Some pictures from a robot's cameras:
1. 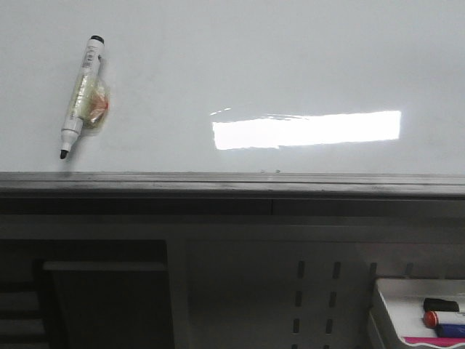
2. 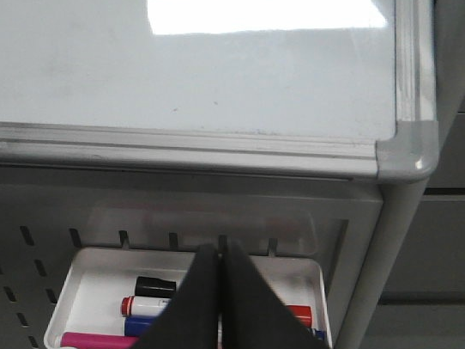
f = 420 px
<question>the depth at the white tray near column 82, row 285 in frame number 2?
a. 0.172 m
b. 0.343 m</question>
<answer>b.</answer>
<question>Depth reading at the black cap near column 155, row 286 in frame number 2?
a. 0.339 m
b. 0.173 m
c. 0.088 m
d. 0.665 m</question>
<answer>a.</answer>
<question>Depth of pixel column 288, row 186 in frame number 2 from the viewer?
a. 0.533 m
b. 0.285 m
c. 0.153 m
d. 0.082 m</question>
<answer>b.</answer>
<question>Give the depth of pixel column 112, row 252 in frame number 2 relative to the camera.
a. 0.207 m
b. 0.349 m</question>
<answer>b.</answer>
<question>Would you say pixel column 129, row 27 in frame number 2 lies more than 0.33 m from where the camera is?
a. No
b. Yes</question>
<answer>a.</answer>
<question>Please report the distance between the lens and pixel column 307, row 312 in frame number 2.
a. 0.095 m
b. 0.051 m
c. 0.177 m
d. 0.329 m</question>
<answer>d.</answer>
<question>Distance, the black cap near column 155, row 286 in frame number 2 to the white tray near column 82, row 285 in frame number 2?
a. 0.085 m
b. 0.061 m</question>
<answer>b.</answer>
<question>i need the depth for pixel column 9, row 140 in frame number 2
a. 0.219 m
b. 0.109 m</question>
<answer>a.</answer>
